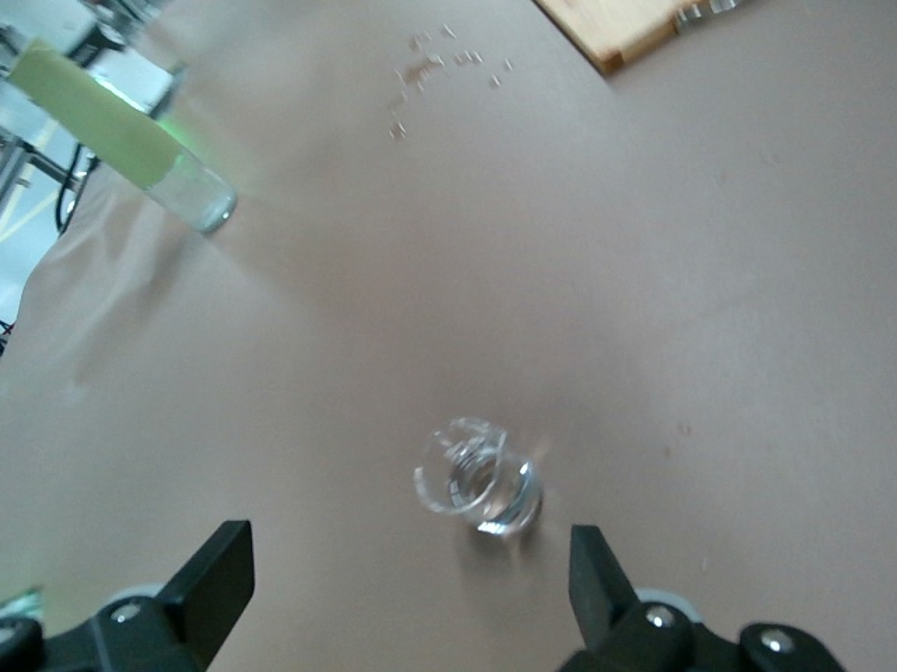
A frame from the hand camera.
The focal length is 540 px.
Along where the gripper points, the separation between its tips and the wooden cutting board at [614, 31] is 30.2cm.
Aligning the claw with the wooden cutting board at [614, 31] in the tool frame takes 14.5cm to the right and 27.4cm up.
